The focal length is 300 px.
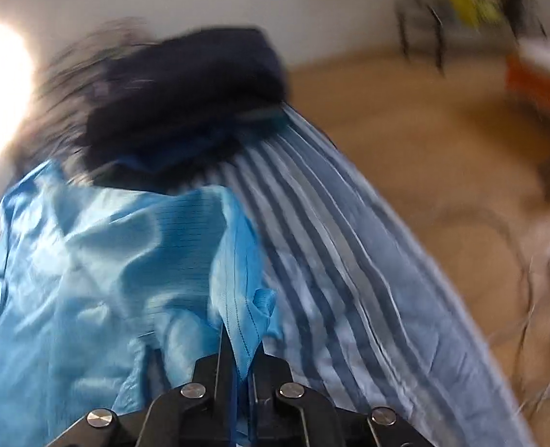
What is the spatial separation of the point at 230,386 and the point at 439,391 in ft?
0.67

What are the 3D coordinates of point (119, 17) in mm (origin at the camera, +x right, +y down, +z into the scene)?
(-628, -936, 949)

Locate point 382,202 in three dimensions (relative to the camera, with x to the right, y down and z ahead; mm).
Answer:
(119, -25, 315)

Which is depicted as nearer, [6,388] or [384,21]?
[6,388]

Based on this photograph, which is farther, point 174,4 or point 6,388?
point 174,4

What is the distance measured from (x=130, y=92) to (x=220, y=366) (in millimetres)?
366

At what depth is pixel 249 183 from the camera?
1.234 ft

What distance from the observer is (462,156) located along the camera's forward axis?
0.78m

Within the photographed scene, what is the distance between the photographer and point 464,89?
107.7cm

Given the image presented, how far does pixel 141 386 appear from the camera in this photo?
0.21 metres

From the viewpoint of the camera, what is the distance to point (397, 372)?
20.7 centimetres

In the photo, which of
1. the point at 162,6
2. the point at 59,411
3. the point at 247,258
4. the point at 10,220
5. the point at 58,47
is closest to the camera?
the point at 247,258

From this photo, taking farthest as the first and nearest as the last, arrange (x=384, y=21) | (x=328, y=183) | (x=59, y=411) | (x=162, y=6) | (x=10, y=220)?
(x=384, y=21), (x=162, y=6), (x=10, y=220), (x=328, y=183), (x=59, y=411)

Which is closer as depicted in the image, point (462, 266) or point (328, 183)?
point (328, 183)

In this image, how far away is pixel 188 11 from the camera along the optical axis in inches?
49.65

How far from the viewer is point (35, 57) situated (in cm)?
82.9

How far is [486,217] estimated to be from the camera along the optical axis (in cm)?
62.0

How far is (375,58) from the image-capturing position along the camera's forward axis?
4.764 feet

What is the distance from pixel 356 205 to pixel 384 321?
0.426 feet

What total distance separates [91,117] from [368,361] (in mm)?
426

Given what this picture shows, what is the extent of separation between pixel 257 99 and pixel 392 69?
130.6cm

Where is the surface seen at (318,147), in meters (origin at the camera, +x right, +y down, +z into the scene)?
(0.061, -0.105, 0.402)

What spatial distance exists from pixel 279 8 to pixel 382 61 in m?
0.62
